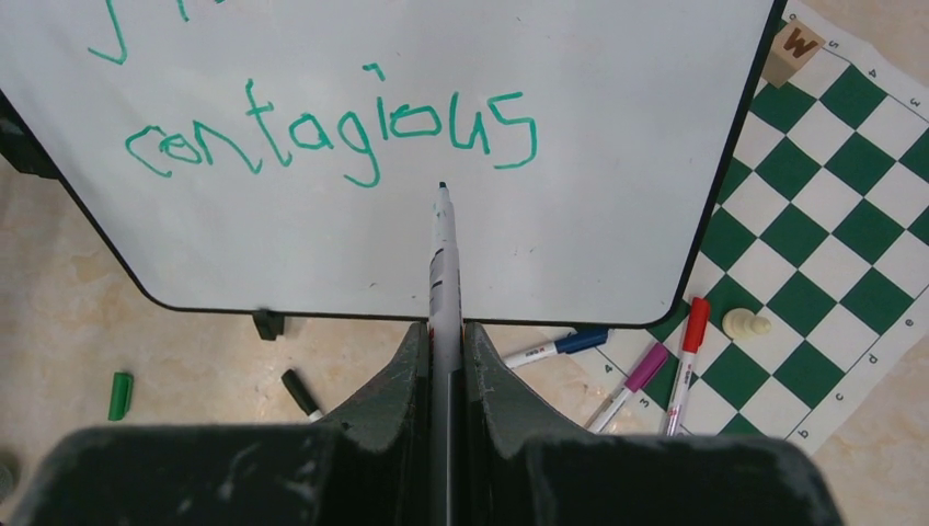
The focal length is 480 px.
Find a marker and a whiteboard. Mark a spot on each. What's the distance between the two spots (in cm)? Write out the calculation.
Marker: pixel (698, 320), depth ≈ 35.8 cm
Whiteboard: pixel (256, 128), depth ≈ 27.5 cm
Offset across the image ≈ 32.2 cm
Depth offset = 35.8 − 27.5 = 8.3 cm
Straight-line distance = √(offset across the image² + depth offset²) = √(32.2² + 8.3²) = 33.3 cm
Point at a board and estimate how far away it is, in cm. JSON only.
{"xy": [814, 258], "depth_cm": 35.9}
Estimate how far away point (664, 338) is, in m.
0.37
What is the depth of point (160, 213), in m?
0.33
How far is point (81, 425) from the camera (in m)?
0.42
